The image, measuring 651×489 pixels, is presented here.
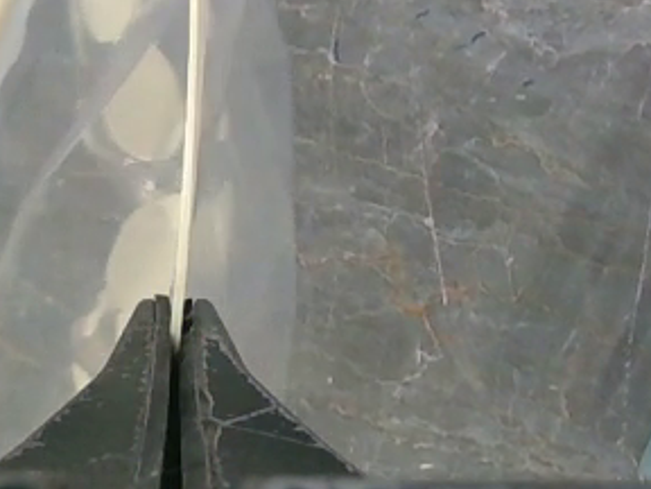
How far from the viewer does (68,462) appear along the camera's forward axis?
79 mm

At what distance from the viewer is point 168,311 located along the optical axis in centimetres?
13.6

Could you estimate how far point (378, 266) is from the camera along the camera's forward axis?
38.5cm

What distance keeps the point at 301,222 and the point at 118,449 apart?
0.313 meters

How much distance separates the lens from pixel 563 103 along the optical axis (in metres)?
0.395

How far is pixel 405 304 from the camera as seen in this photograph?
37.9cm

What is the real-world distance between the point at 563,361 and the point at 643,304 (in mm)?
38

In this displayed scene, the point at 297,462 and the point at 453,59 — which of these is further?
the point at 453,59

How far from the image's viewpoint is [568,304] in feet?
1.216

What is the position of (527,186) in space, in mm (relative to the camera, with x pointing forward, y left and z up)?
(387, -83, 25)

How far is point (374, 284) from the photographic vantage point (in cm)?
38.3

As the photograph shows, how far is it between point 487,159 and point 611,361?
0.314 feet

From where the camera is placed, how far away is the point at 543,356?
366mm

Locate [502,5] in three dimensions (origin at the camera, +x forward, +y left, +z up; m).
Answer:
(0.413, -0.079, 0.108)

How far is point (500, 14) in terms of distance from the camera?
0.411m

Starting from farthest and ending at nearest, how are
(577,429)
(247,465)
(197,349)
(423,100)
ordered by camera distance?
(423,100) → (577,429) → (197,349) → (247,465)

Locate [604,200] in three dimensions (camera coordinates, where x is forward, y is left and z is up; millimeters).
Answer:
(381, -112, 18)

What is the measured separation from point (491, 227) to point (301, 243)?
0.262 feet

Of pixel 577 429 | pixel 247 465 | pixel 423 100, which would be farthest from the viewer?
pixel 423 100

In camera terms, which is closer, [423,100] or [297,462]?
[297,462]

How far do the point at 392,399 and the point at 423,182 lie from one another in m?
0.094

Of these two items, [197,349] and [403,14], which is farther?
[403,14]

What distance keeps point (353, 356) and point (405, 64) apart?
13.6 centimetres
